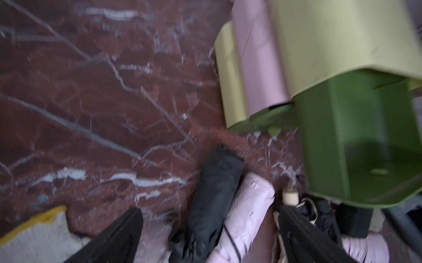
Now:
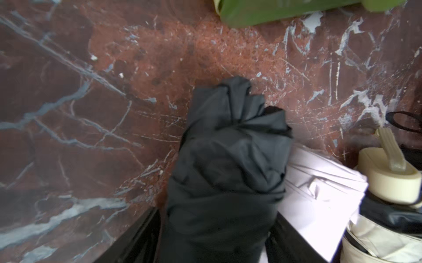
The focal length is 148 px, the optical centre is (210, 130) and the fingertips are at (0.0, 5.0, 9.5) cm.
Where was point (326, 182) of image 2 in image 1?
[257, 182]
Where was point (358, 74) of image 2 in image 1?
[278, 155]
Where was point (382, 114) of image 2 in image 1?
[293, 175]
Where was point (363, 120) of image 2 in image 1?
[283, 176]
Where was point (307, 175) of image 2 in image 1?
[252, 180]
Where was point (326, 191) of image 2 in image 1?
[258, 186]
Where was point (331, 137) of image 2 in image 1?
[268, 179]
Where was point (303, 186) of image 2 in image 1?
[251, 184]
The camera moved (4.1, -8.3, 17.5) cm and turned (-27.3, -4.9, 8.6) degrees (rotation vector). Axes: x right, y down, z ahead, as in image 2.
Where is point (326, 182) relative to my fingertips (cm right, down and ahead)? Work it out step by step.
Same point in image 1: (257, 182)
Lens distortion: small
Without the rotation = (257, 182) rotated by (27.3, 4.9, -8.6) degrees = (271, 102)
Shift in y = 102 − 182 = -80 px
Pixels from centre = 102 − 130 = -28 px
Depth = (focal length × move down − pixels from centre × move ahead) / shift = (148 × (-8.3) − (-28) × 17.5) / (-80) = (-1228.4 − (-490)) / (-80) = -738.4 / (-80) = 9.2 cm
Right of the camera ≈ 7.3 cm
Down from the camera ≈ 3.0 cm
From the fingertips = (right, down, depth) − fingertips = (7.3, 3.0, 9.2) − (0.0, 5.0, 9.5) = (7.3, -2.0, -0.3) cm
Between the fingers? no
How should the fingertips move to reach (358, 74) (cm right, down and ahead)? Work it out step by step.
Same point in image 1: (278, 155)
Lens distortion: small
Without the rotation = (278, 155) rotated by (27.3, 4.9, -8.6) degrees = (296, 69)
Shift in x = 296 − 358 = -62 px
Pixels from centre = 296 − 210 = 86 px
Depth = (focal length × move right − pixels from centre × move ahead) / shift = (148 × 4.1 − 86 × 17.5) / (-62) = (606.8 − 1505) / (-62) = -898.2 / (-62) = 14.5 cm
Right of the camera ≈ 14.6 cm
Down from the camera ≈ -5.2 cm
From the fingertips = (right, down, depth) − fingertips = (14.6, -5.2, 14.5) − (0.0, 5.0, 9.5) = (14.6, -10.2, 5.0) cm
Between the fingers? no
